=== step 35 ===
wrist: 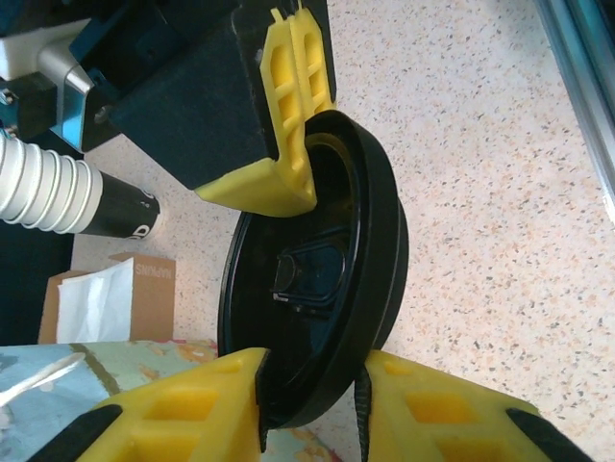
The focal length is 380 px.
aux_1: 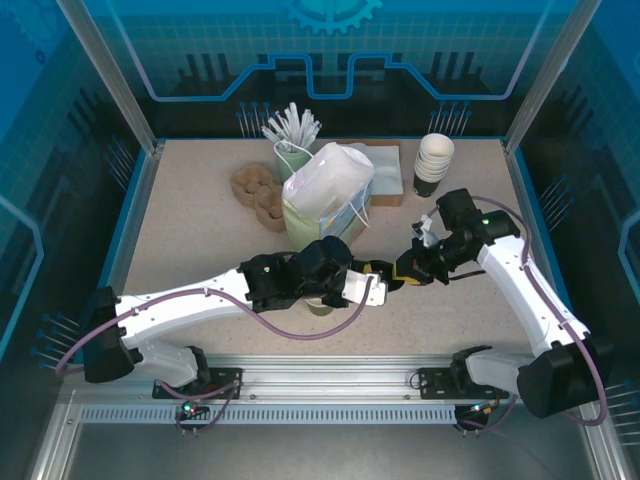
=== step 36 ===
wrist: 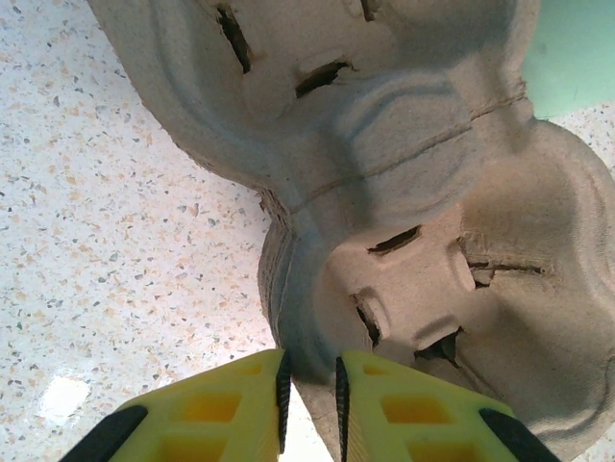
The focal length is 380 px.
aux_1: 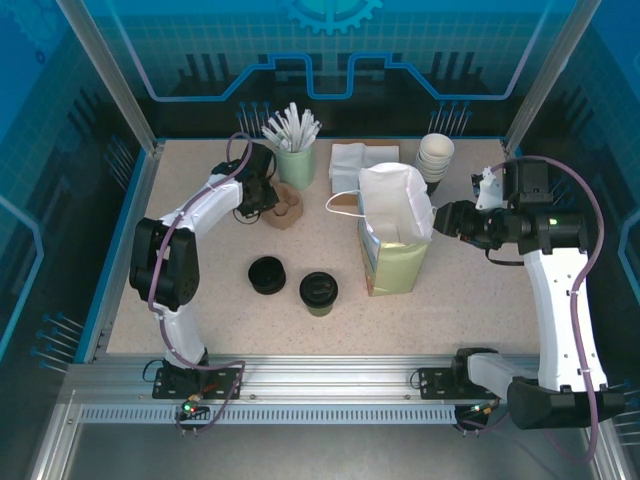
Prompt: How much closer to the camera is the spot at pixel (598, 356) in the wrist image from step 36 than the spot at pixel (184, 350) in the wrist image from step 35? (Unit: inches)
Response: 9.5 inches

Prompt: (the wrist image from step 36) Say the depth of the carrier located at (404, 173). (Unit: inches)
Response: 3.6 inches

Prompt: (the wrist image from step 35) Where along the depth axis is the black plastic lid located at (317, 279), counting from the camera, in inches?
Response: 4.8 inches

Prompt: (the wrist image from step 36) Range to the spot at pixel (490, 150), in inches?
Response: 4.3 inches

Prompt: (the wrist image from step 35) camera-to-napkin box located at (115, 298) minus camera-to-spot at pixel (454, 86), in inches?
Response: 5.2 inches

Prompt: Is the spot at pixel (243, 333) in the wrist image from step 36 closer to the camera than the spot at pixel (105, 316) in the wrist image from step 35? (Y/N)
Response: Y

